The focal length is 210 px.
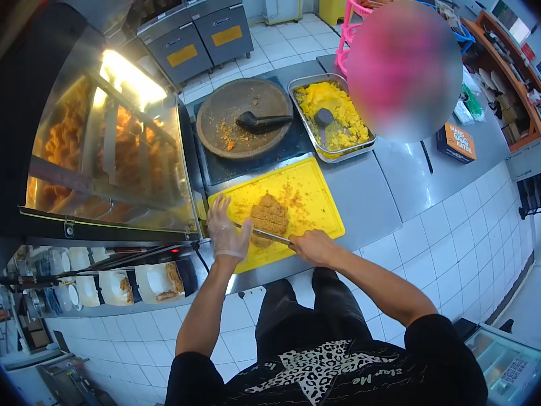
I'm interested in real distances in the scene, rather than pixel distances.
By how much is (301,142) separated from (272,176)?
139 mm

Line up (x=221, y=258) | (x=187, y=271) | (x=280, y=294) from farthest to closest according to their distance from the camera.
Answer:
(x=280, y=294) → (x=187, y=271) → (x=221, y=258)

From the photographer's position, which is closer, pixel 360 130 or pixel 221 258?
pixel 221 258

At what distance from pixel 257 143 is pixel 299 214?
233mm

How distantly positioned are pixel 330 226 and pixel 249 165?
0.988 feet

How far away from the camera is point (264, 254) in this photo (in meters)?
0.574

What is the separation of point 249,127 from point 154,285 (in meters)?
0.586

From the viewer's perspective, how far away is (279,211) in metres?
0.567

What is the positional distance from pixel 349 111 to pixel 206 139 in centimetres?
45.7

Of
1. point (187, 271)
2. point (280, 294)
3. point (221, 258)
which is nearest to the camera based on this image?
point (221, 258)

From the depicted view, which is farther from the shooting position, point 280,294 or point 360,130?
point 280,294

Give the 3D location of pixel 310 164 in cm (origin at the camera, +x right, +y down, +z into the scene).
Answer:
(11.9, -11.6, 60.6)

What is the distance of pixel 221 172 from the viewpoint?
0.642 metres

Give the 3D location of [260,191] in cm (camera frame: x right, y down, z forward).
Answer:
(-2.7, -3.4, 59.9)

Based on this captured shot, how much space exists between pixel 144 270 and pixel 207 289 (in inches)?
12.74

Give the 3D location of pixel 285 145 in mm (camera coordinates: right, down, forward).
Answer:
(47, -177, 624)

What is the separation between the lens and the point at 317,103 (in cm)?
58.8

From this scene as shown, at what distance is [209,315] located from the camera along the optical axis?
1.266ft

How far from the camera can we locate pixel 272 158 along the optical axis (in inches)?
24.65

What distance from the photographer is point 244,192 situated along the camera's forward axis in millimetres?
608

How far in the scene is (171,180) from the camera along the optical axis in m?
0.461

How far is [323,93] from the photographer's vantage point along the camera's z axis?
0.570 metres
